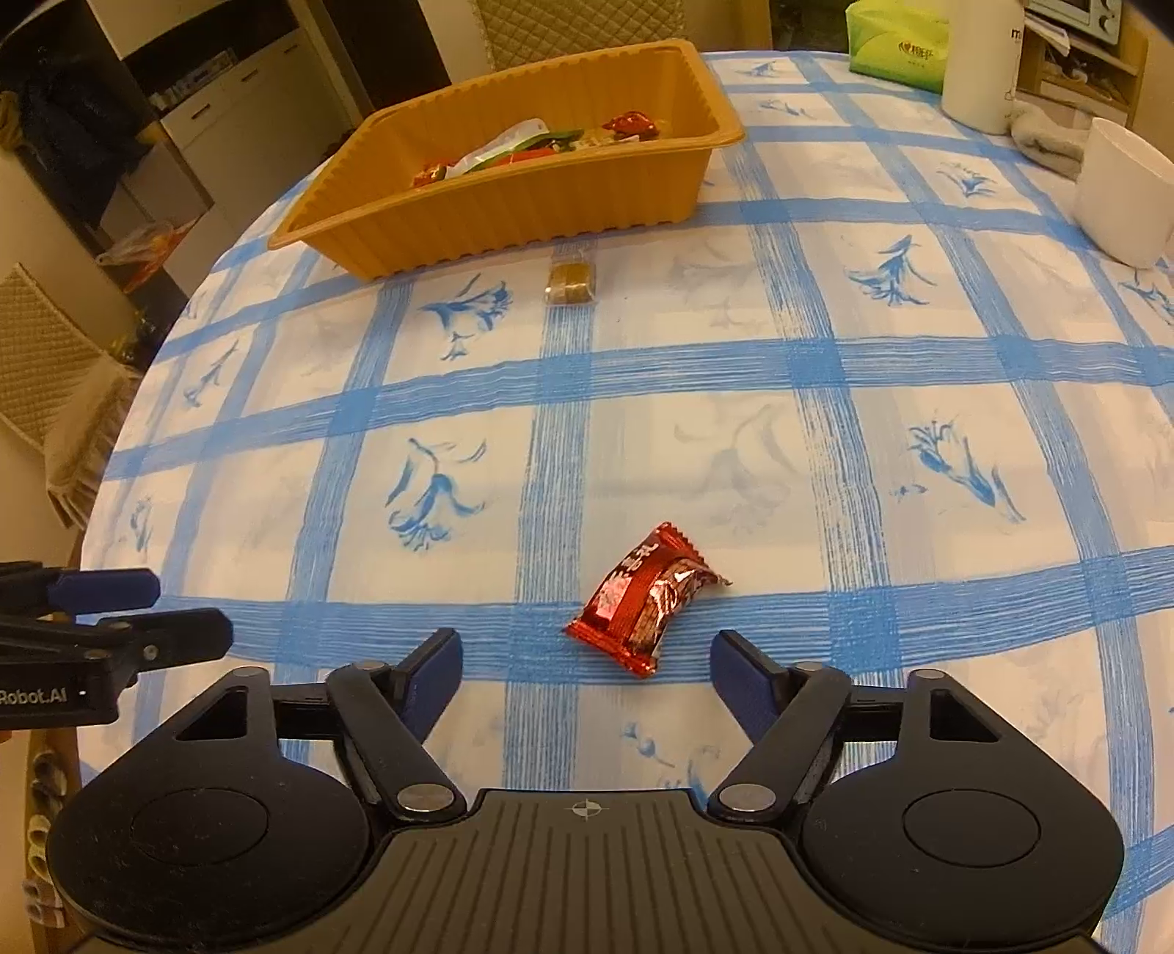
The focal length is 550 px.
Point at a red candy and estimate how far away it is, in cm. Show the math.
Location: (658, 577)
Endpoints: (606, 652), (695, 549)
Size in pixels = sqrt((695 - 606)^2 + (652 - 549)^2) = 136 px
Actual size: about 4.5 cm
Distance = focal length * actual size / size in pixels = 550 * 4.5 / 136 = 18.2 cm
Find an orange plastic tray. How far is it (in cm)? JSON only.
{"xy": [360, 213], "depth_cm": 24.7}
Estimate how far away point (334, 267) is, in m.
0.349
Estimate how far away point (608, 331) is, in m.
0.251
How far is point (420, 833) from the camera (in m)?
0.050
